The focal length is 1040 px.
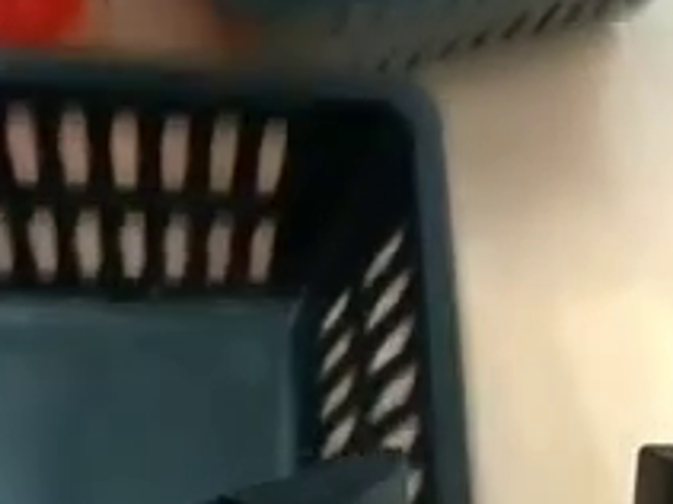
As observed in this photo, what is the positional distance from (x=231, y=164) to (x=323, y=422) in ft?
0.163

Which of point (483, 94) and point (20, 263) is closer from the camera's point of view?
point (20, 263)

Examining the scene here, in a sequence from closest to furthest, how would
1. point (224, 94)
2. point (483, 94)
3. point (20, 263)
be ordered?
point (224, 94)
point (20, 263)
point (483, 94)

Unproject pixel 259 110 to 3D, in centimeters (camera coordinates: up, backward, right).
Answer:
(2.1, -15.7, -1.1)

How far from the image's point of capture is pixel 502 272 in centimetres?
20.5

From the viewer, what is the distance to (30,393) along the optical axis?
0.599 feet

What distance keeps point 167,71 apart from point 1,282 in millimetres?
60

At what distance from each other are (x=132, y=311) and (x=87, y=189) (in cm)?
3.1

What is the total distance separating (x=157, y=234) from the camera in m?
0.181

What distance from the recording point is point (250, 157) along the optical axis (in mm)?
165

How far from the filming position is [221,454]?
0.183m

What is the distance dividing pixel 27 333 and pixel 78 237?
21 millimetres

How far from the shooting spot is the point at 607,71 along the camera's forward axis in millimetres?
230

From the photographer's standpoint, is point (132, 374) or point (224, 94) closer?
point (224, 94)

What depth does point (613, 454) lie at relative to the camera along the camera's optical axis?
0.633ft

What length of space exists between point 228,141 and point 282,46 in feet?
0.103

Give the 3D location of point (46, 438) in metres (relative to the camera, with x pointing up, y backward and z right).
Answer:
(-0.032, -0.179, -0.049)

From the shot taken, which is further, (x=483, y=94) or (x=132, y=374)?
(x=483, y=94)

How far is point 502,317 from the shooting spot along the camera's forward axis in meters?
0.201

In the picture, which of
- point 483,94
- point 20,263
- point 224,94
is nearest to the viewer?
point 224,94

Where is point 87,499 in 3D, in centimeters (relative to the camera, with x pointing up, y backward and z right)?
(-4.2, -17.6, -4.2)

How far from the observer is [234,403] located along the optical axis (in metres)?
0.188

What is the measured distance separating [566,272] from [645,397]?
0.030m
